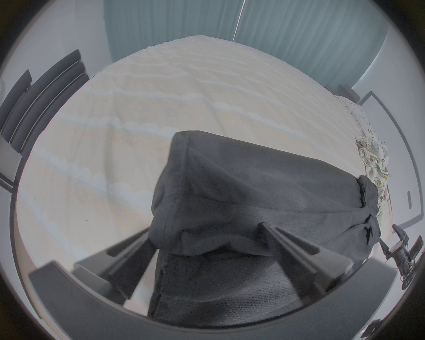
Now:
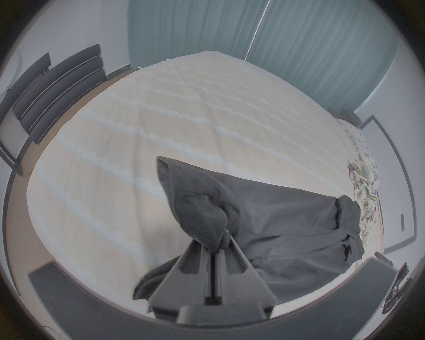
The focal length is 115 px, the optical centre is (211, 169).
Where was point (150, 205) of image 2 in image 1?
[131, 221]
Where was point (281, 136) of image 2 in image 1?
[290, 110]
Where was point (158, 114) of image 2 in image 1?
[137, 99]
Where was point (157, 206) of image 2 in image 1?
[142, 221]
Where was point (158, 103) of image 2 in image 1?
[138, 86]
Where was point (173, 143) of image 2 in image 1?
[157, 129]
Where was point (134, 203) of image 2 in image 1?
[111, 220]
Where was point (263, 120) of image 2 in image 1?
[267, 94]
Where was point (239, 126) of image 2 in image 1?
[241, 101]
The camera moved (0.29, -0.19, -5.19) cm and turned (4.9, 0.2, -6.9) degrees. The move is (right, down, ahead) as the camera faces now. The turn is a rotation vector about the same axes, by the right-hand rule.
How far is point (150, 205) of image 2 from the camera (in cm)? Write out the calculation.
Same point in image 1: (131, 221)
Lens distortion: too large to triangulate
Estimated depth ≈ 12.8 cm
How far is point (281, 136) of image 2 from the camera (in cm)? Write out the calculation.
Same point in image 1: (290, 110)
Lens distortion: too large to triangulate
Estimated depth ≈ 26.4 cm
